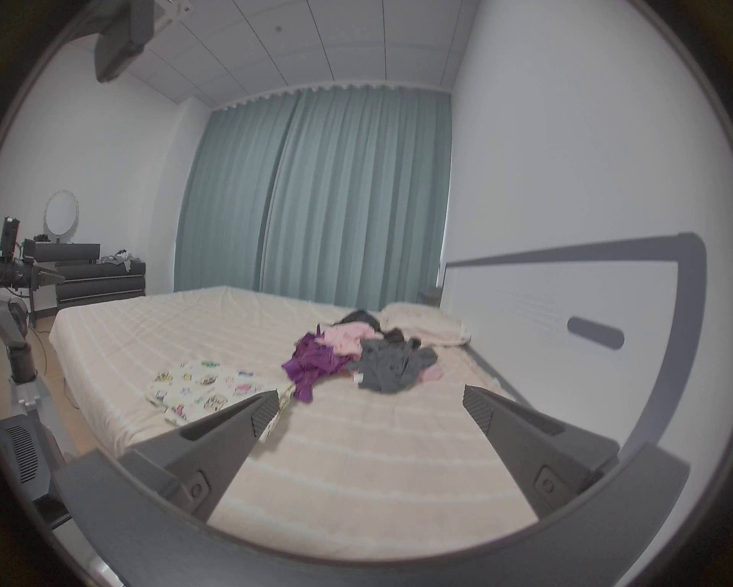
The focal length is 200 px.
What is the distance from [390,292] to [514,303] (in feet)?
4.313

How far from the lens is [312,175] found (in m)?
1.760

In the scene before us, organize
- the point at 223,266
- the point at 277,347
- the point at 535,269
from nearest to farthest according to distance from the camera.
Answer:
the point at 535,269 < the point at 277,347 < the point at 223,266

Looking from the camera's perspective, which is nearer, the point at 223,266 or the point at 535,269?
the point at 535,269

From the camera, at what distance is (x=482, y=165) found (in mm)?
914

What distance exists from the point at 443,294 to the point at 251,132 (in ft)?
9.247

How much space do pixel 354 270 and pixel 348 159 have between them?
43.44 inches

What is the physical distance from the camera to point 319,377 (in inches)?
20.00

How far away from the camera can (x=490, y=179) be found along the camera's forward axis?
82.9 cm

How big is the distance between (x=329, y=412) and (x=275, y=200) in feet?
6.746

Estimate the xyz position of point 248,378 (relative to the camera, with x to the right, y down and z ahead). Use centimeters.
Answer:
(-26.7, 19.3, 39.0)

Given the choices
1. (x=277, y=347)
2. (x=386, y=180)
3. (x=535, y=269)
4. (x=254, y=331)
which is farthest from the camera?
(x=386, y=180)

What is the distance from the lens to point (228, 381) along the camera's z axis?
366 mm

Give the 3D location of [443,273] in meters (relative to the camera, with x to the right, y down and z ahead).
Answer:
(0.643, -0.173, 1.566)

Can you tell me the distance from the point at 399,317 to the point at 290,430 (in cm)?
76.5

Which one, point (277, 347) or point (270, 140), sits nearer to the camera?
point (277, 347)

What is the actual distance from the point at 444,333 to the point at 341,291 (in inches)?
44.57

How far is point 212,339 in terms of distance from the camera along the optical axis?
1.990ft

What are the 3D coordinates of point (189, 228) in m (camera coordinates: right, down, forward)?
(-2.279, -0.841, 1.946)

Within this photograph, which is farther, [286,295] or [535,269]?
[286,295]

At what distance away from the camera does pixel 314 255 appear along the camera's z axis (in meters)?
1.830

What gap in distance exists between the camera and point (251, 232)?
1.863 meters

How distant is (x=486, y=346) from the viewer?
28.01 inches
